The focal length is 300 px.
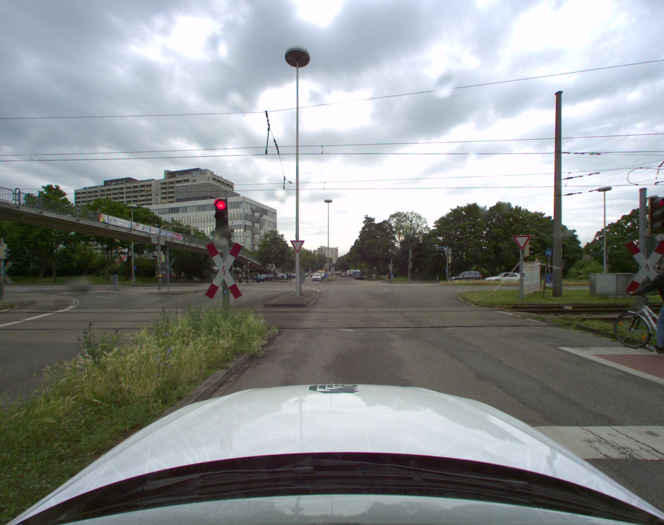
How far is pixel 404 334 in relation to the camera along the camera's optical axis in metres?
7.26

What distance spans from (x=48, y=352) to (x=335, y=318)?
278 inches

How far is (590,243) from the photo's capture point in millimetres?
59355

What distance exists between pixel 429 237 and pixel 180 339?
193 feet

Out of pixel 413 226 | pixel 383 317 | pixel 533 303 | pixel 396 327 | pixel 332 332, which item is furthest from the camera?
pixel 413 226

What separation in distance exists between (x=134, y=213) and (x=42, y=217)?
3576cm

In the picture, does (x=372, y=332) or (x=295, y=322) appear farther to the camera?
(x=295, y=322)

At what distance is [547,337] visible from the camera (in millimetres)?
6802

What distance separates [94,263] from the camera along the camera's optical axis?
60.6 meters

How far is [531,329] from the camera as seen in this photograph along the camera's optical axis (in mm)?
7795

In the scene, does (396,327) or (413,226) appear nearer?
(396,327)

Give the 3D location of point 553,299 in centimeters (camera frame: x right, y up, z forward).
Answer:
(1134, -184, 1526)

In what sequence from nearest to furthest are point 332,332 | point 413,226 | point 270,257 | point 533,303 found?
point 332,332 < point 533,303 < point 270,257 < point 413,226

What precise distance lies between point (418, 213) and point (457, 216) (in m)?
13.2

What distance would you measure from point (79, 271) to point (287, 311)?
81.3 metres

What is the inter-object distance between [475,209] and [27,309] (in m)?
58.3

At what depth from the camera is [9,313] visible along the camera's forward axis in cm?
1189

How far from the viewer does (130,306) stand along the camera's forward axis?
13979mm

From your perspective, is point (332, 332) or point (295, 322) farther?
point (295, 322)

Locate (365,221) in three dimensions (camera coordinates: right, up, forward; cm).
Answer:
(771, 933, 6830)

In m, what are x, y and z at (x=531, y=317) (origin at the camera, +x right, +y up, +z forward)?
(6.64, -1.81, 9.90)

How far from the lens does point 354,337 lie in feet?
23.0

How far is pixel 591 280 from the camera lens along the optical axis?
1580 centimetres
